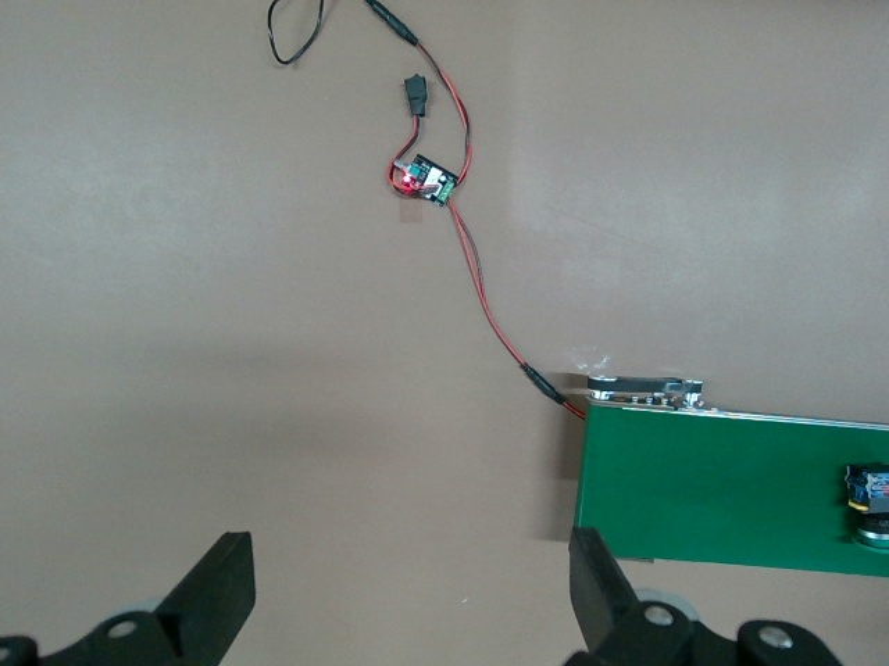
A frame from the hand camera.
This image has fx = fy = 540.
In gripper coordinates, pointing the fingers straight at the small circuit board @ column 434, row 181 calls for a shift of 1 cm left and 19 cm up.
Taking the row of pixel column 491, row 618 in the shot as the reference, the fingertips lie above it.
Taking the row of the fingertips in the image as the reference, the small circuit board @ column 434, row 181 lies above it.
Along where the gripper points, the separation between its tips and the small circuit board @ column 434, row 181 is 40 cm.
